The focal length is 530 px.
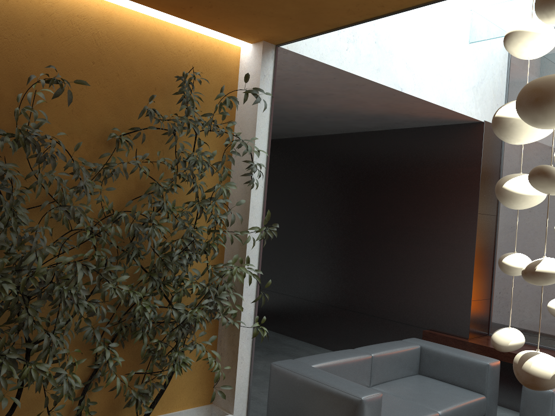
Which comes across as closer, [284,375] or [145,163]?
[145,163]

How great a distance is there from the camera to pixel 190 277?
333 cm

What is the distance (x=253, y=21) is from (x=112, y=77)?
3.09 ft

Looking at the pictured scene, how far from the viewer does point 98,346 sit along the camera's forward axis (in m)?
2.90

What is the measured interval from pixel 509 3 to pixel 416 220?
2535 millimetres

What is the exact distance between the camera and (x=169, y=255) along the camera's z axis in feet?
10.6

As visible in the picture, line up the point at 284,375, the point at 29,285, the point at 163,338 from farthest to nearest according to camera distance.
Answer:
the point at 284,375 > the point at 163,338 > the point at 29,285

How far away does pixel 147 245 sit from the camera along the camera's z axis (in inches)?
134

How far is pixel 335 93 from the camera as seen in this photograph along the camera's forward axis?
5041 millimetres

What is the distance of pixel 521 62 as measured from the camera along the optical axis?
5994mm

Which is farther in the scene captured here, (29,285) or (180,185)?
(180,185)

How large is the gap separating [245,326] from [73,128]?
172 centimetres

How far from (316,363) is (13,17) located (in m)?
3.11

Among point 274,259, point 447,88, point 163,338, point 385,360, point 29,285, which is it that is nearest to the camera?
point 29,285

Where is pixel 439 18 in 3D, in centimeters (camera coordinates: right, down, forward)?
(158, -185, 511)

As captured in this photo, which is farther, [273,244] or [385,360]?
[273,244]

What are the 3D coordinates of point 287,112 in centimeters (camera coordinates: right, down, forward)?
(12, -111, 615)

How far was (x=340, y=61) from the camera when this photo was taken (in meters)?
4.19

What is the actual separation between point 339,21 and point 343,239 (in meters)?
4.31

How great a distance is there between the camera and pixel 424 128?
6334mm

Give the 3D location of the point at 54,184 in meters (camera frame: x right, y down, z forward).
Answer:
(-1.27, -0.13, 3.00)

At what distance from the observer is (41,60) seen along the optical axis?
292cm

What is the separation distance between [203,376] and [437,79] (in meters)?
3.51
